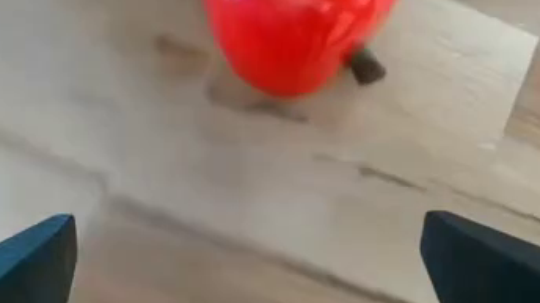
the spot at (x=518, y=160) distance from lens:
15.9cm
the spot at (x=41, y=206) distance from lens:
14.3cm
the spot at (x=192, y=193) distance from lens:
14.8cm
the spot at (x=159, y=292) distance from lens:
14.5cm
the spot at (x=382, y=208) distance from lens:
15.4cm
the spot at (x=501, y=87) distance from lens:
16.0cm
